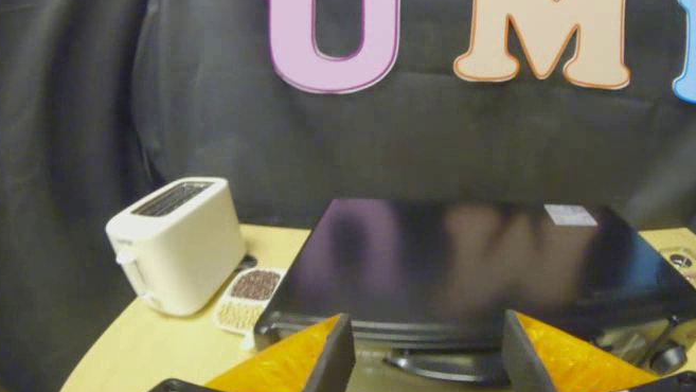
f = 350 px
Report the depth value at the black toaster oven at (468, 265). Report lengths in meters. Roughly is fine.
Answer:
0.24 m
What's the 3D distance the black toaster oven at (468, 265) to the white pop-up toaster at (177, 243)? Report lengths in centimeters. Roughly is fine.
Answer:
37 cm
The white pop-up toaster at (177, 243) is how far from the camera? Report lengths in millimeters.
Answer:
430 mm
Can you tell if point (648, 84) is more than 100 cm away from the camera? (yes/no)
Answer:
no
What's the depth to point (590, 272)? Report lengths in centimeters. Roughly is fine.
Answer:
21 cm
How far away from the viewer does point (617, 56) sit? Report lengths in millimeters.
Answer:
455 mm
